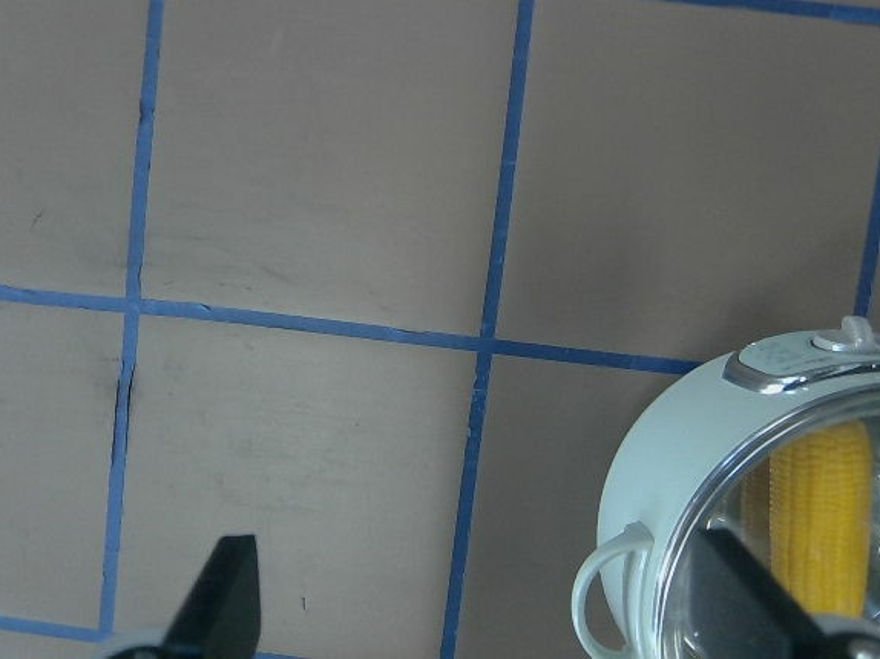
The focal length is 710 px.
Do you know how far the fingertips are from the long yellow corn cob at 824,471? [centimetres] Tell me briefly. About 30.3 centimetres straight-line.
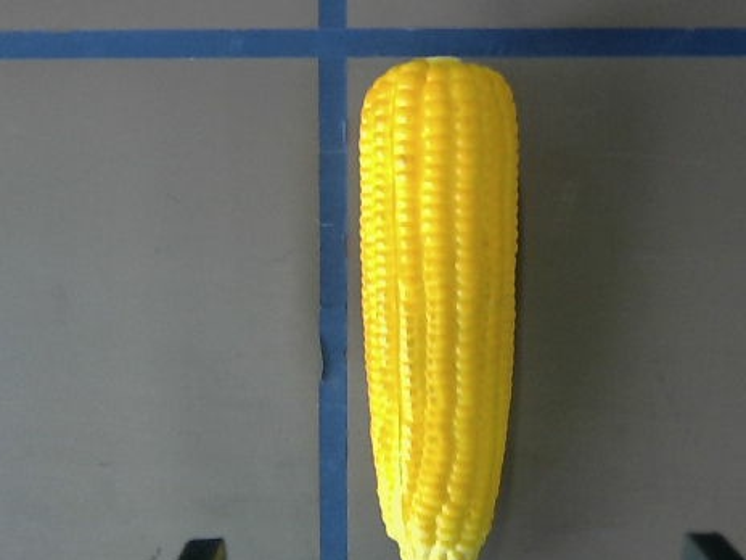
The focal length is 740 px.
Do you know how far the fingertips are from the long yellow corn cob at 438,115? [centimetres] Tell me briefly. About 12.5 centimetres straight-line.
